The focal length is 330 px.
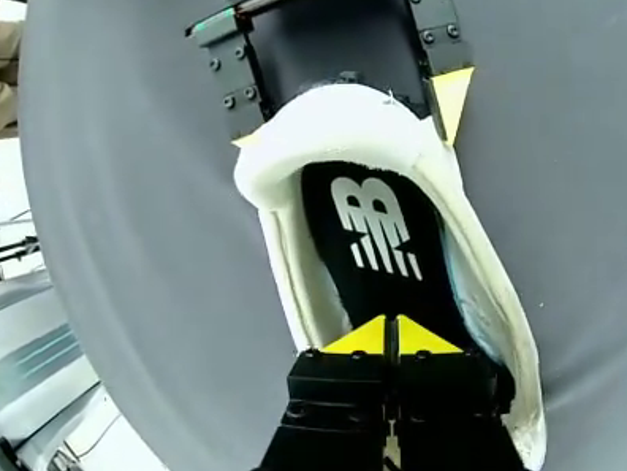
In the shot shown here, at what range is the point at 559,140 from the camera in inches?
5.77

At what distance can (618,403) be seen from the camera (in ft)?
0.545

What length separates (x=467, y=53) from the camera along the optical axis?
11.9 cm

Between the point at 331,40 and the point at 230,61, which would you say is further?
the point at 331,40

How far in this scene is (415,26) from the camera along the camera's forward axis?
12.3cm

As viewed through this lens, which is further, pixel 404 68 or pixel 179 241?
pixel 179 241

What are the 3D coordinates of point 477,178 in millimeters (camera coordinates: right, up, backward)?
(91, 31, -167)

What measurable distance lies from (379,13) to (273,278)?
178 mm

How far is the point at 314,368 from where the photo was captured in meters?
0.089

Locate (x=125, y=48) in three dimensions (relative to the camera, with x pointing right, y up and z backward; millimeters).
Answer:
(-175, 148, -223)

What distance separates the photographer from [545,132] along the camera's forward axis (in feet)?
0.487

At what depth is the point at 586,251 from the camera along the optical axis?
0.508ft

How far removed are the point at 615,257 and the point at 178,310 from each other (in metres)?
0.323

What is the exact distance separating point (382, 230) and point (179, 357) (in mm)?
228

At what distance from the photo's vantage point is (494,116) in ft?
0.512

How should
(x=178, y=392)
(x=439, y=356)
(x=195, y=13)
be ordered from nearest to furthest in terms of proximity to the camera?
(x=439, y=356) < (x=195, y=13) < (x=178, y=392)

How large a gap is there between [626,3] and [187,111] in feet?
1.047

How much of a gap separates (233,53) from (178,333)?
222mm

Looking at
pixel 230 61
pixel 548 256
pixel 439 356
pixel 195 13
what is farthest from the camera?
pixel 195 13

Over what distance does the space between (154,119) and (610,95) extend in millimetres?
317

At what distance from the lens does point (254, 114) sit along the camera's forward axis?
0.148 meters

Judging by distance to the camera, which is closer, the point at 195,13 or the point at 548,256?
the point at 548,256

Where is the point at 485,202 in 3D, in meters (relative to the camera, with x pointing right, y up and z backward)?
(0.096, 0.018, -0.169)
